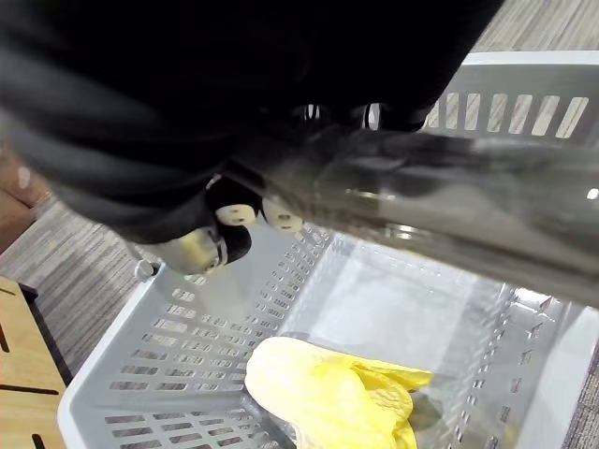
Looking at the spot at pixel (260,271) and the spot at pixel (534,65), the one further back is the spot at pixel (260,271).
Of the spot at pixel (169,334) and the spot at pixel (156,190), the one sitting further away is the spot at pixel (169,334).
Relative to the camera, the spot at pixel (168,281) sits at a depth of 23.0 centimetres.
